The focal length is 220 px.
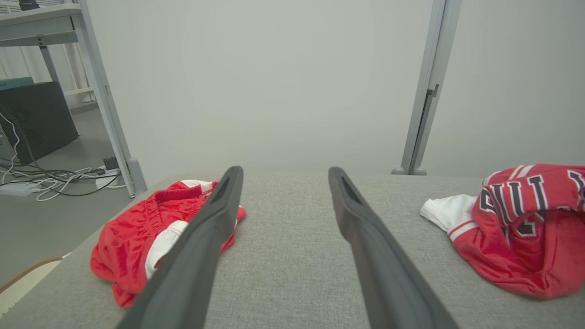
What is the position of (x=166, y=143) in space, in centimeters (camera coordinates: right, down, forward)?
(-44.5, -5.2, 79.0)

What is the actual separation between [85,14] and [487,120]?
4.021 feet

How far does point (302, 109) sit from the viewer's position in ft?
2.26

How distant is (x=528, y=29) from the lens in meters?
0.54

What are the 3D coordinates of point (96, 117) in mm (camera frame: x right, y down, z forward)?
(-2004, -417, 2234)

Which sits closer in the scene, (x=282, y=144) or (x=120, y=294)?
(x=120, y=294)

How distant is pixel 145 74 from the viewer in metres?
0.69

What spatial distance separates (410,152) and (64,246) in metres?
1.21

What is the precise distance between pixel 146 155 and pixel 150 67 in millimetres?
320

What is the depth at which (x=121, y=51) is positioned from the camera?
669 millimetres

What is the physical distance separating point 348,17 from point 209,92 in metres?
0.45

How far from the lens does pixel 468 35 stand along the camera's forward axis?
564mm

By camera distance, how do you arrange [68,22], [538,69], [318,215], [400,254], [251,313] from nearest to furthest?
[400,254]
[251,313]
[318,215]
[538,69]
[68,22]

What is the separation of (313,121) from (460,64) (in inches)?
16.80

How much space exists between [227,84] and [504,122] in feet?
2.71

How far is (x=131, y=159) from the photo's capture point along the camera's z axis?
832 millimetres

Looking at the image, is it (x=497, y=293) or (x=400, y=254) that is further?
(x=497, y=293)

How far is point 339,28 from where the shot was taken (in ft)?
1.93

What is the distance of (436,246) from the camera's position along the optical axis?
0.871 feet

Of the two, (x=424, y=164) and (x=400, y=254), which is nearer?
(x=400, y=254)

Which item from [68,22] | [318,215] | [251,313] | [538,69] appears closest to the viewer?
[251,313]

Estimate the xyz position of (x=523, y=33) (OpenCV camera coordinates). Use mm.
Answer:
(593, -321, 543)

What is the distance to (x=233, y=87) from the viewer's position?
26.86 inches
